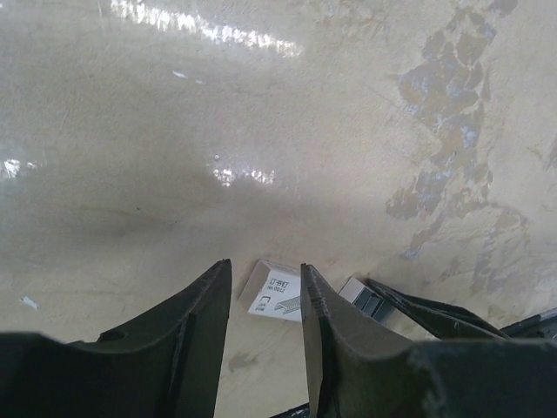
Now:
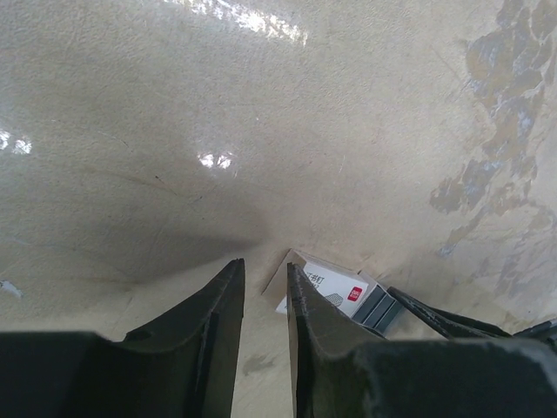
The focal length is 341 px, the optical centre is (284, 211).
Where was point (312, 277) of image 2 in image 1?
[277, 282]
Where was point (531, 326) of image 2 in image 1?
[519, 321]
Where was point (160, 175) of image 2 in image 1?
[141, 207]
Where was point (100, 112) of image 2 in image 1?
[90, 164]
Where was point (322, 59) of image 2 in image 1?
[266, 105]
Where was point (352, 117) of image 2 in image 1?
[299, 147]
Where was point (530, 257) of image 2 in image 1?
[503, 254]
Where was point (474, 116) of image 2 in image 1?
[417, 134]
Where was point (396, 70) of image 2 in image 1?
[334, 106]
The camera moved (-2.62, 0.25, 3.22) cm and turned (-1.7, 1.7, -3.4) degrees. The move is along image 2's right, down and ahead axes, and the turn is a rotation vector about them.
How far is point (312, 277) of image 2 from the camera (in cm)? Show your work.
Same point in image 1: (277, 282)
Lens distortion: small
Without the rotation = (277, 282) rotated by (1.7, -1.7, 3.4) degrees = (263, 271)
Disparity in x = 263 − 312 = -49 px
Pixels from centre = 263 − 284 = -21 px
Depth = (focal length × move right − pixels from centre × move ahead) / disparity = (341 × (-2.62) − (-21) × 3.22) / (-49) = (-893.42 − (-67.62)) / (-49) = -825.8 / (-49) = 16.9 cm
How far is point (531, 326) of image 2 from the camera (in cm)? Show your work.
Same point in image 1: (519, 321)
Lens distortion: small
Without the rotation = (519, 321) rotated by (1.7, -1.7, 3.4) degrees = (496, 321)
Disparity in x = 496 − 531 = -35 px
Pixels from centre = 496 − 284 = 212 px
Depth = (focal length × move right − pixels from centre × move ahead) / disparity = (341 × (-2.62) − 212 × 3.22) / (-35) = (-893.42 − 682.64) / (-35) = -1576.06 / (-35) = 45.0 cm
